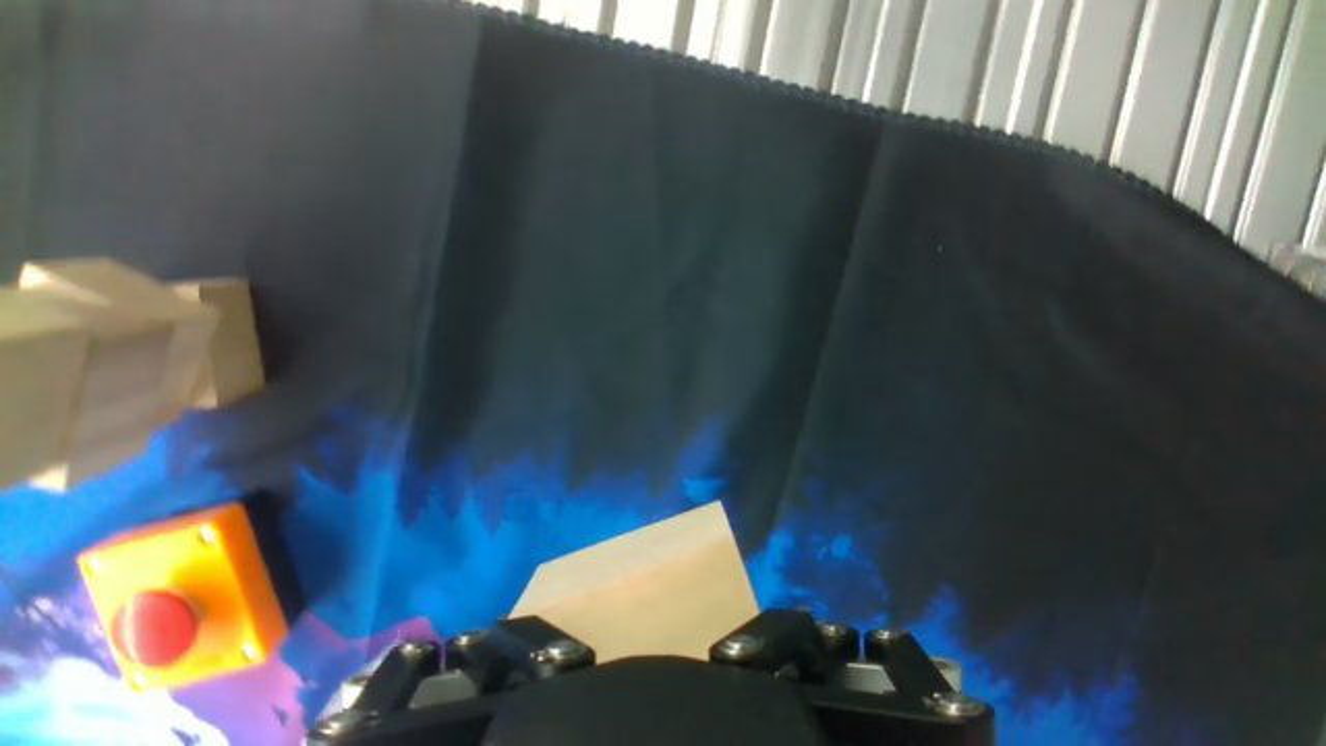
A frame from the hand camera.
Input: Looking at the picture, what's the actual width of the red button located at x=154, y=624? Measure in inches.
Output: 1.4 inches
